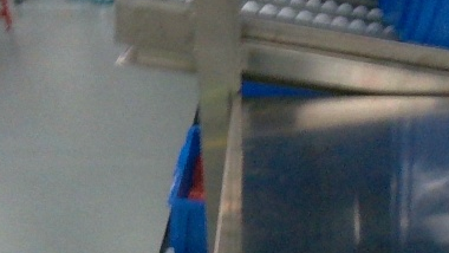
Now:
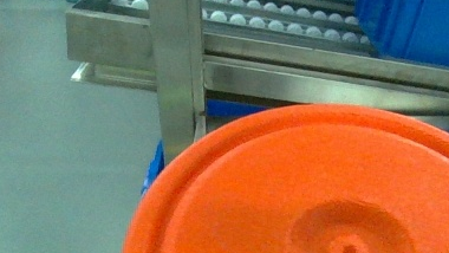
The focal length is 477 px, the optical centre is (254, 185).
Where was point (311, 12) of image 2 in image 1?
[337, 4]
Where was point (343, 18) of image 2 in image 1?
[367, 10]
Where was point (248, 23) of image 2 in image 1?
[278, 13]
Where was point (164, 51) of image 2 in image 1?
[205, 33]
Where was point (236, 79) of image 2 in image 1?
[270, 61]
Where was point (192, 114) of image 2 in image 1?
[228, 92]
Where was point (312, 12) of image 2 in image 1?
[338, 4]
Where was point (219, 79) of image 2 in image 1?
[254, 61]
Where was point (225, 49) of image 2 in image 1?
[260, 33]
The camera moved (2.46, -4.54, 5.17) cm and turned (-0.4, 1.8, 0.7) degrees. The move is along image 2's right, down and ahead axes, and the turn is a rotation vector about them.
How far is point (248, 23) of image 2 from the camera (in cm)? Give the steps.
Match in image 1: (278, 13)
Lens distortion: small
Corrected for the turn = (278, 13) rotated by (0.4, -1.8, -0.7) degrees = (261, 9)
Parallax in y = 9 - 23 = -14 px
Pixels from centre = 9 - 185 = -176 px
Depth = (focal length × move down - pixels from centre × move ahead) / parallax = (477 × (-4.54) - (-176) × 5.17) / (-14) = (-2165.58 - (-909.92)) / (-14) = -1255.66 / (-14) = 89.7 cm
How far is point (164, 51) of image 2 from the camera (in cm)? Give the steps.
Match in image 1: (205, 33)
Lens distortion: small
Corrected for the turn = (205, 33) rotated by (0.4, -1.8, -0.7) degrees = (188, 29)
Parallax in x = 188 - 164 = 24 px
Pixels from centre = 188 - 254 = -66 px
Depth = (focal length × move right - pixels from centre × move ahead) / parallax = (477 × 2.46 - (-66) × 5.17) / 24 = (1173.42 - (-341.22)) / 24 = 1514.64 / 24 = 63.1 cm
